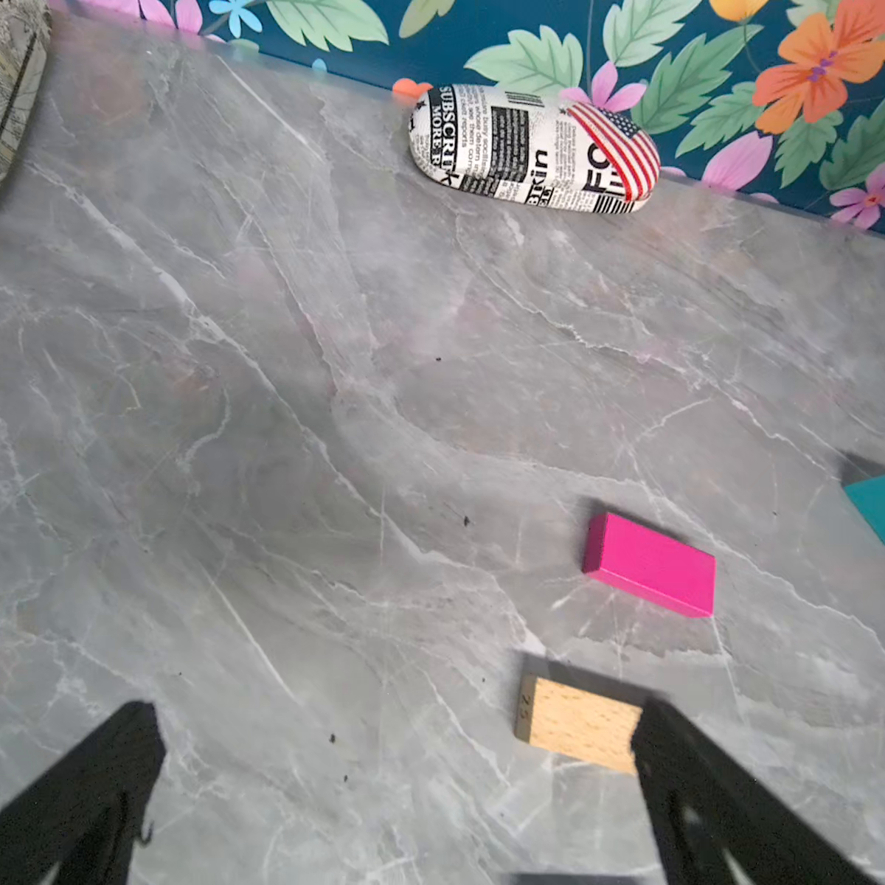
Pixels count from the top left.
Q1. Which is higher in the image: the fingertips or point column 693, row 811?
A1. the fingertips

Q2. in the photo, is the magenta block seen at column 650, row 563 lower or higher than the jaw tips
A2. higher

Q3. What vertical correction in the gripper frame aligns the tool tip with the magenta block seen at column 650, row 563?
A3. 6.6 cm down

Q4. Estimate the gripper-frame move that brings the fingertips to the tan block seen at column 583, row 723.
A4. 7.2 cm right; 10.1 cm down; 7.2 cm forward

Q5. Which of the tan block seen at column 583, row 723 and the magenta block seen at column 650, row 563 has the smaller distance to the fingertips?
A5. the tan block

